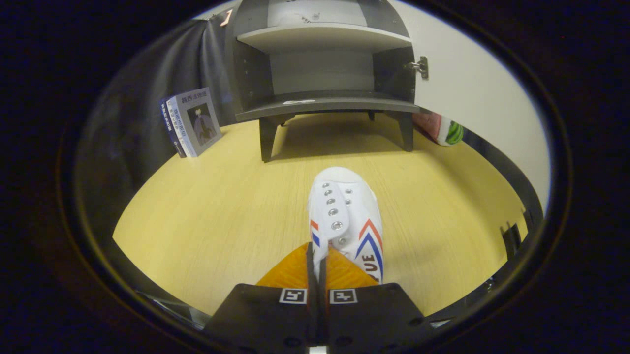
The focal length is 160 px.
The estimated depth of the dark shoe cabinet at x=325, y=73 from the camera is 425 millimetres.
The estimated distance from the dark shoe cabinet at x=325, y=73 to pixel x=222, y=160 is 452 millimetres.
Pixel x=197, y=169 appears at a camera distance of 343 millimetres.
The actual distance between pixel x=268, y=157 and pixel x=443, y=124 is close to 481 millimetres.
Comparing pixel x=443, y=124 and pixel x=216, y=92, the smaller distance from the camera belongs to pixel x=443, y=124.
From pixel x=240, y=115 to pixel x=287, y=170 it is 152 millimetres.
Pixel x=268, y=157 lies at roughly 340 millimetres from the camera.
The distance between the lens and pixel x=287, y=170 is 311 millimetres.
